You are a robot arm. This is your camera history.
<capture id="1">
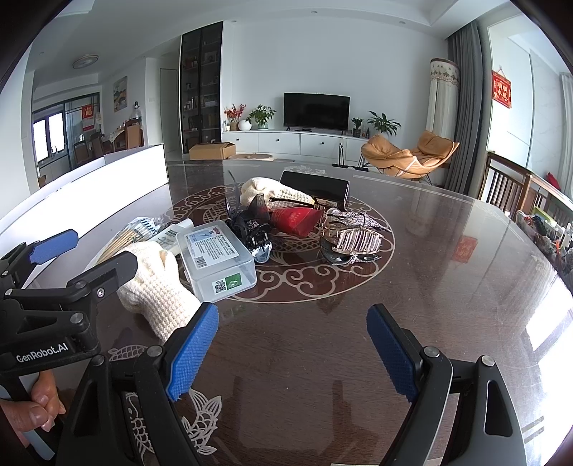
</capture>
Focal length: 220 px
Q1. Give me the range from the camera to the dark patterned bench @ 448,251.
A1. It's 10.5 inches away.

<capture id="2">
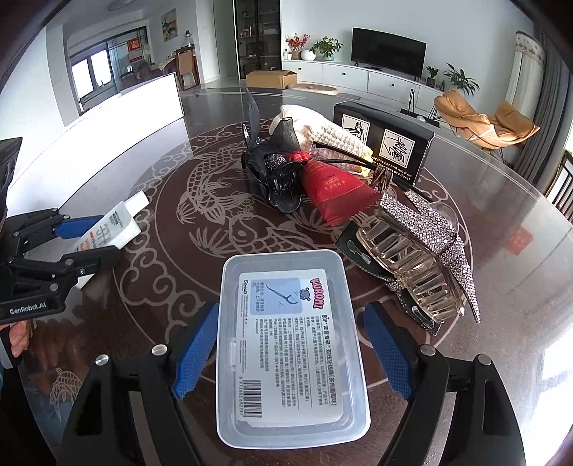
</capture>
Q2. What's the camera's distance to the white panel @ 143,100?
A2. About 10.1 inches from the camera.

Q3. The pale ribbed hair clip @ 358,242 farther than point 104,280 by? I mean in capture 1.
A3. 5.0 inches farther.

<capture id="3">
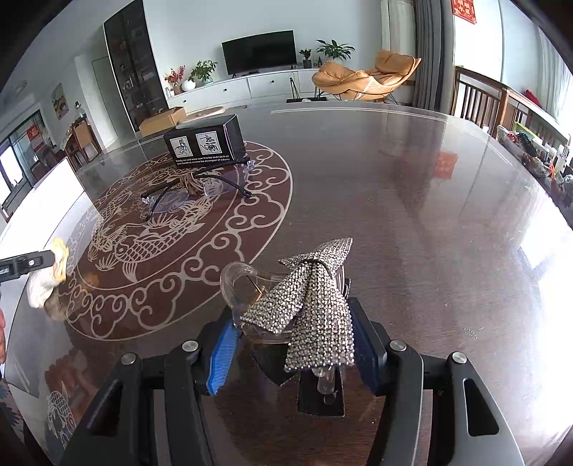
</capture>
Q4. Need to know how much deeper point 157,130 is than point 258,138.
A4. Approximately 75.4 inches.

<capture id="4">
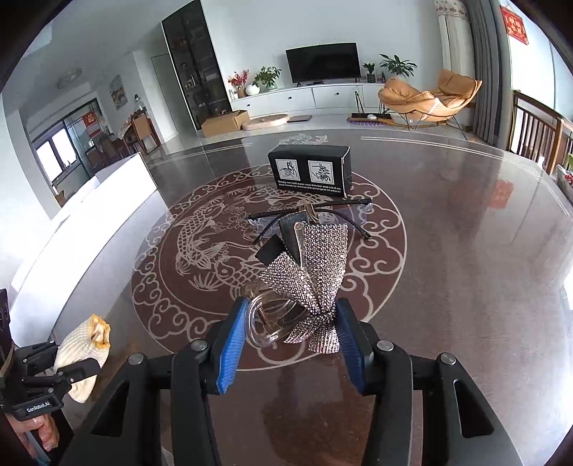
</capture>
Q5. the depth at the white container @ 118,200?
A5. 13.8 inches, roughly.

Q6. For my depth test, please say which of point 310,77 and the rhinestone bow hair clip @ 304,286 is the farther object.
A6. Point 310,77 lies farther out.

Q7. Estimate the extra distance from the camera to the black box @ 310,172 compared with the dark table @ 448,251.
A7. I'd say 3.1 inches.

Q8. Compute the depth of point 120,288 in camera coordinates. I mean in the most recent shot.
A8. About 9.3 inches.

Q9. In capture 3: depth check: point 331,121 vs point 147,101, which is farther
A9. point 147,101

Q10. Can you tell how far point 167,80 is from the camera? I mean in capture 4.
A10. Looks like 119.7 inches.

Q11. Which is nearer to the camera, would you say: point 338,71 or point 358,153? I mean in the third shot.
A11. It looks like point 358,153 is nearer.

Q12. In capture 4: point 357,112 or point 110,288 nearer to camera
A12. It's point 110,288.

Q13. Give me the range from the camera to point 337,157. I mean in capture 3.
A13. Roughly 9.6 inches from the viewpoint.

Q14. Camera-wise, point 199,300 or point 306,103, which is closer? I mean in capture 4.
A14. Going with point 199,300.

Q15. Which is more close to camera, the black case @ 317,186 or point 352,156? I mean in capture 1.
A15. The black case @ 317,186, it seems.

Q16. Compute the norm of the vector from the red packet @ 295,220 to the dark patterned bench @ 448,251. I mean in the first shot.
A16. Straight line: 9.1 inches.

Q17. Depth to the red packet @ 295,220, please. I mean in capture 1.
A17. Roughly 9.2 inches from the viewpoint.

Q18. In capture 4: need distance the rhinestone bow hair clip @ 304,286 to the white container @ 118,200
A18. I'd say 17.6 inches.

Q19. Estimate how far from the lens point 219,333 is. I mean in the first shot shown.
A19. 6.3 inches or so.

